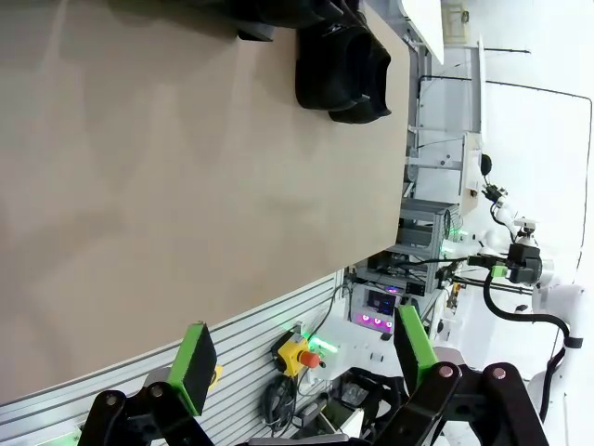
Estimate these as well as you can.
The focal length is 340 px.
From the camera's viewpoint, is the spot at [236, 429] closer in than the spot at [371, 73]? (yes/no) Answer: No
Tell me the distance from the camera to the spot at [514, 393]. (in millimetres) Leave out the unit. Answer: 78
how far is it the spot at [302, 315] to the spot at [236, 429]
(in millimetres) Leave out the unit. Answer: 346
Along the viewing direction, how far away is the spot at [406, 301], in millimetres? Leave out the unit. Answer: 2738
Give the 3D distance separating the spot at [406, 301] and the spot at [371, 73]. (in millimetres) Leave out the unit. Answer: 2531
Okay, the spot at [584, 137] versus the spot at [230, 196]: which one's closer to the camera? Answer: spot at [230, 196]
